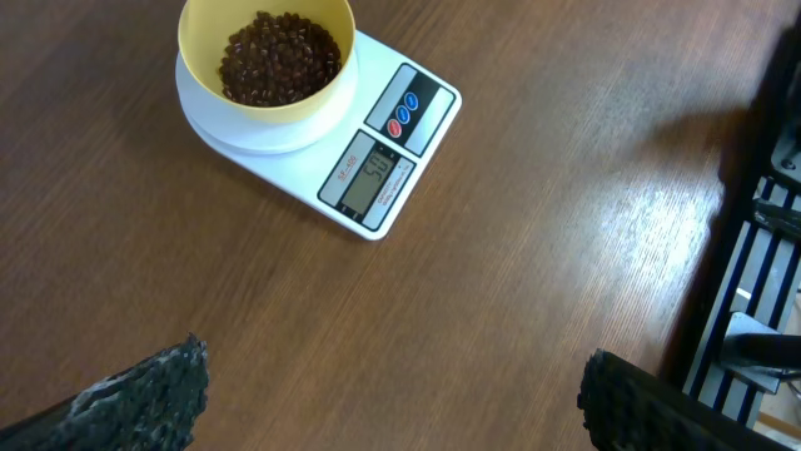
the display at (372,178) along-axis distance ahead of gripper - 241 millimeters
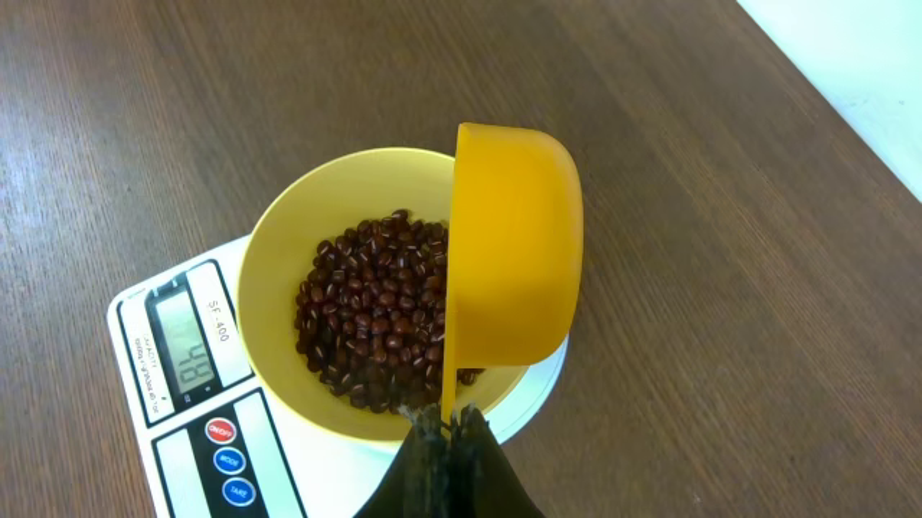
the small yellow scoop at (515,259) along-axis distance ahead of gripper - 21 millimeters
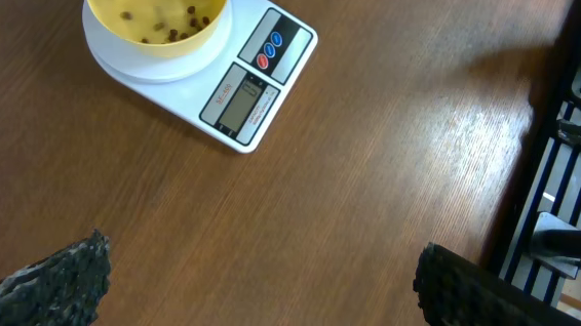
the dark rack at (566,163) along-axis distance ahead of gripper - 227 millimeters
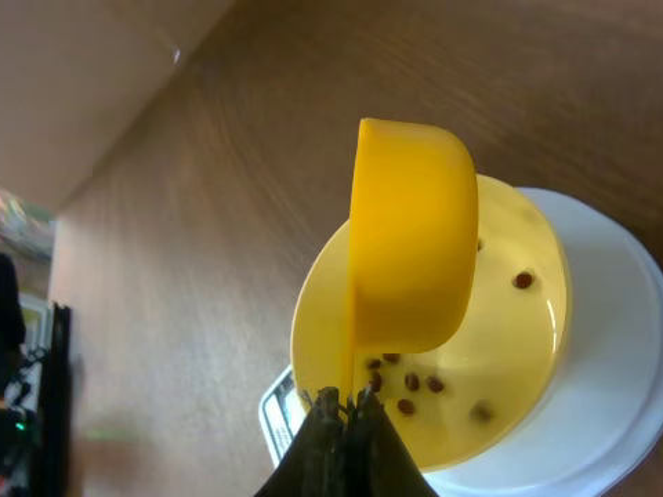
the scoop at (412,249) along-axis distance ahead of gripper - 18 millimeters
